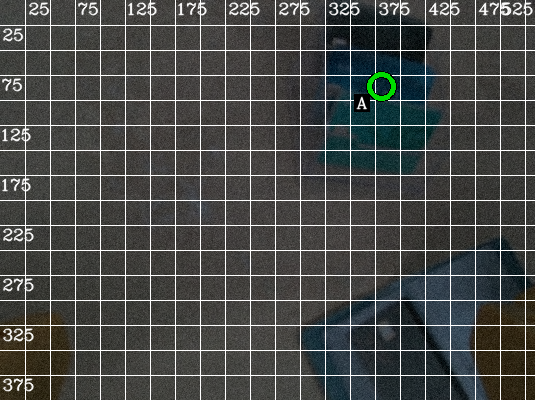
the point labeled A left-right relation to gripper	right
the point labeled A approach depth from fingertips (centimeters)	23
